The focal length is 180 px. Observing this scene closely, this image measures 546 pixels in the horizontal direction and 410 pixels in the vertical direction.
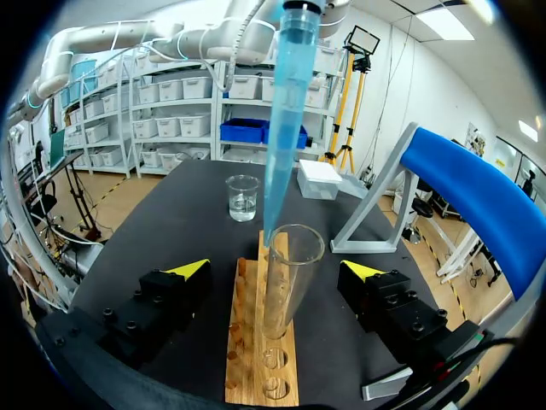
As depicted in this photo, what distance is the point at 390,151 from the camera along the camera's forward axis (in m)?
2.254

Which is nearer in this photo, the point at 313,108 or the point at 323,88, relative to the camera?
the point at 323,88

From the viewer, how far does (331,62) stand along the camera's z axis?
126.3 centimetres

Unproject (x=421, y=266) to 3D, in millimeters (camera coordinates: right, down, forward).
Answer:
(1393, 640, 1230)

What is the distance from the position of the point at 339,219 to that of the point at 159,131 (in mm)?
2079

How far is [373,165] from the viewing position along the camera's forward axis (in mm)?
2371

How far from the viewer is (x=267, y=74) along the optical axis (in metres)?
1.671

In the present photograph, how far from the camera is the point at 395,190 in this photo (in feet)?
7.763

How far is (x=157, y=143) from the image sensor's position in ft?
6.538

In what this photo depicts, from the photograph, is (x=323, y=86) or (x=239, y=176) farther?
(x=323, y=86)

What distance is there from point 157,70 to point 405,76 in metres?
3.169

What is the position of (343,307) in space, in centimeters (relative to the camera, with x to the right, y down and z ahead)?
(10.4, 16.9, 23.0)

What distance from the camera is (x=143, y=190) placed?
1686 millimetres

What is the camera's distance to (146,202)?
38.1 centimetres

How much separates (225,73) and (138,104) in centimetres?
126.3

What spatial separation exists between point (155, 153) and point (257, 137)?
1300mm

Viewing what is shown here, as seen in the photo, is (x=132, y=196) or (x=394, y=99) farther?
(x=394, y=99)

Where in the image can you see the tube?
[286,290]
